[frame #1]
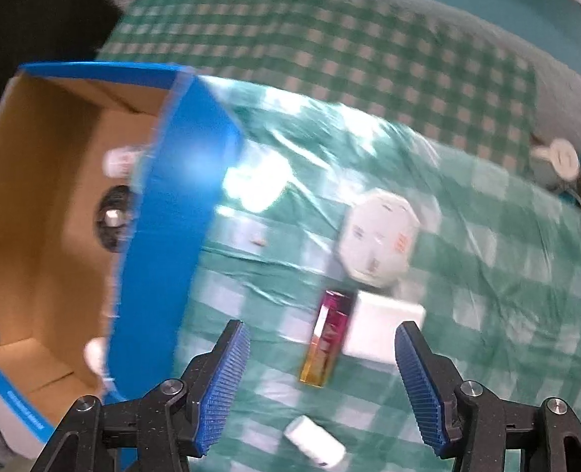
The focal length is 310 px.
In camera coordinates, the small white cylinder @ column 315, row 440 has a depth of 21 centimetres.
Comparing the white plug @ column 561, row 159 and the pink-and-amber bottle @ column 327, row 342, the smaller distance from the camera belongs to the pink-and-amber bottle.
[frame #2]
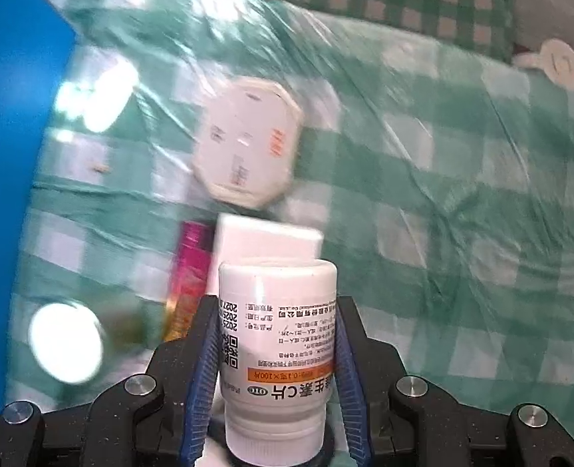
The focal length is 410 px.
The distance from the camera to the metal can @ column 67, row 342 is 16 centimetres.
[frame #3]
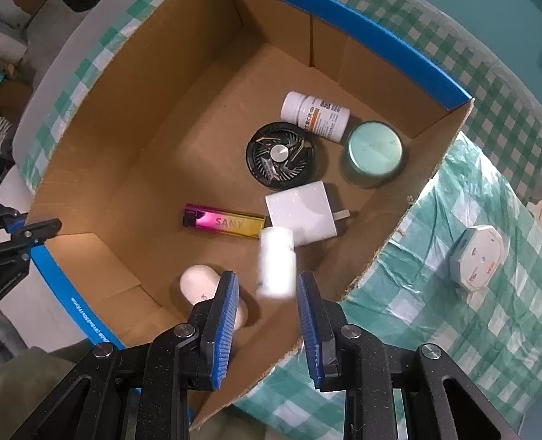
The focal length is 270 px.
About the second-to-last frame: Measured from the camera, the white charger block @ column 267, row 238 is 20 centimetres away.
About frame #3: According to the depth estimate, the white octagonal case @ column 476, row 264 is 21 centimetres from the camera.
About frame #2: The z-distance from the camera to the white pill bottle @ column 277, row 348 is 10 centimetres.
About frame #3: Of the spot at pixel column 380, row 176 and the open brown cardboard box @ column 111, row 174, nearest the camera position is the spot at pixel column 380, row 176.
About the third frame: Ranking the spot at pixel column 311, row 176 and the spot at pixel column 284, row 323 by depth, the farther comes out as the spot at pixel column 311, row 176.
